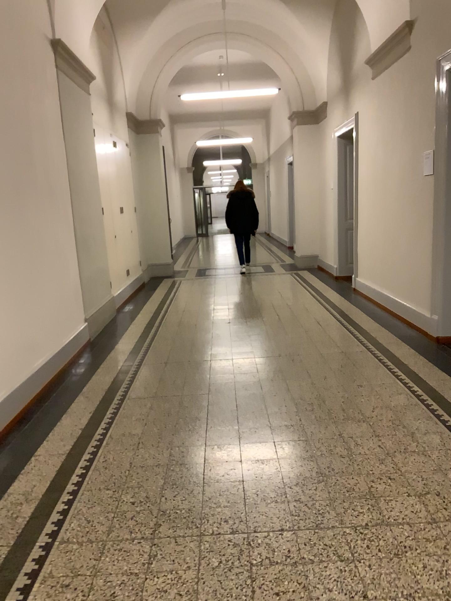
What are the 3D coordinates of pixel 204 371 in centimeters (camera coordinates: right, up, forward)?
(-17, -64, 417)

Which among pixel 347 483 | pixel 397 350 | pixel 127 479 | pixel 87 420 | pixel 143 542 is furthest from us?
pixel 397 350

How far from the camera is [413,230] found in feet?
16.3

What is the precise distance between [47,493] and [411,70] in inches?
189

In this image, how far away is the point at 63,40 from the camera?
4996 mm

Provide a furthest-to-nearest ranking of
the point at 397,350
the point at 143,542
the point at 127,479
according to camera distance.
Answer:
the point at 397,350 > the point at 127,479 > the point at 143,542

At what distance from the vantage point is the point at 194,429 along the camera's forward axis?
123 inches

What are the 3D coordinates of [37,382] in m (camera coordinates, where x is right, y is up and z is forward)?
(-1.38, -0.65, 3.68)

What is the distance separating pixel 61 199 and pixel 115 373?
1.82 m

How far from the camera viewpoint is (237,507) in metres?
2.31

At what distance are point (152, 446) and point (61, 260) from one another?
239 cm

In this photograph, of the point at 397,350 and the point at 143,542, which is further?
the point at 397,350

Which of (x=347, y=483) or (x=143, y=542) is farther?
(x=347, y=483)

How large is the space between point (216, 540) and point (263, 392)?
1615 mm

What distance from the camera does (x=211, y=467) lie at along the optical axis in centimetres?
266

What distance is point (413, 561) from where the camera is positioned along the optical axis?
1897mm

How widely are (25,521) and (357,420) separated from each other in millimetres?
1917

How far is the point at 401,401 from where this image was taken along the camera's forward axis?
3.31 metres

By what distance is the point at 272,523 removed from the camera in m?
2.18

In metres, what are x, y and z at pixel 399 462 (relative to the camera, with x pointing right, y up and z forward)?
(0.91, -0.87, 2.59)

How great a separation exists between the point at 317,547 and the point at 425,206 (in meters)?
3.61

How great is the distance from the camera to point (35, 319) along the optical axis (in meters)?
3.94
